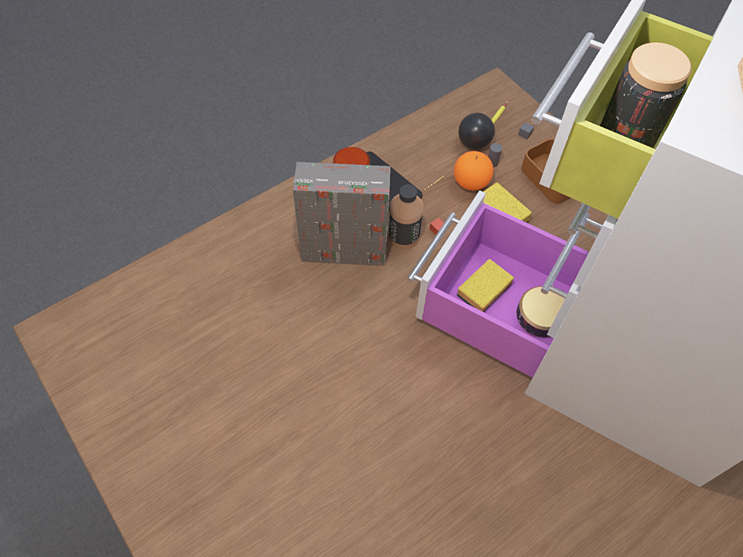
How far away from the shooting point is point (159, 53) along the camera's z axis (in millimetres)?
2869

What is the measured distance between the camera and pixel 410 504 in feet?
3.462

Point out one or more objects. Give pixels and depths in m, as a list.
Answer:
- cube [525,131]: 1.426 m
- bottle [405,218]: 1.214 m

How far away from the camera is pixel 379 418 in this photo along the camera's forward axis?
1125 mm

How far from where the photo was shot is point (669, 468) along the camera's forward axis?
42.66 inches

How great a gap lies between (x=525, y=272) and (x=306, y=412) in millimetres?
462

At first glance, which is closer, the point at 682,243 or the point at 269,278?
the point at 682,243

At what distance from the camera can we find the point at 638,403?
98.8 cm

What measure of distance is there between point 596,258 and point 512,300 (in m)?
0.389

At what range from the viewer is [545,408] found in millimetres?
1138

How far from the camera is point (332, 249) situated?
123.7 cm

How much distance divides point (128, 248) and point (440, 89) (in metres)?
1.349

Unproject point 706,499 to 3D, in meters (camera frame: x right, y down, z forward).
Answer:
(0.511, 0.337, 1.067)

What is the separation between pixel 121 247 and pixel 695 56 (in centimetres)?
199.9

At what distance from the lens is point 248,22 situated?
297.7cm

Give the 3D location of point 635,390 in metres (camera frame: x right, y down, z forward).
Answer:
(0.366, 0.155, 0.967)

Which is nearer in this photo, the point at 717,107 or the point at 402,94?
the point at 717,107
